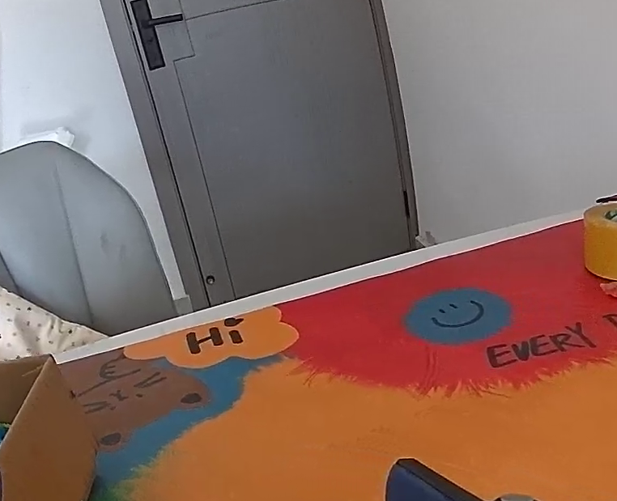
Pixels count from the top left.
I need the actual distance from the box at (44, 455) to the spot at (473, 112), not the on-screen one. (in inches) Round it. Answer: 56 inches.
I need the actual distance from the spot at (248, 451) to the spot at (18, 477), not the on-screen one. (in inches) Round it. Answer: 6 inches.
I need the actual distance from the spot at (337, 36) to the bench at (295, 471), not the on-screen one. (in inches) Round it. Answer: 67 inches.
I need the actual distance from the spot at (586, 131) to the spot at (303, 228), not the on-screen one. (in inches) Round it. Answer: 45 inches.
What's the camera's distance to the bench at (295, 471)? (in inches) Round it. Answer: 14 inches.
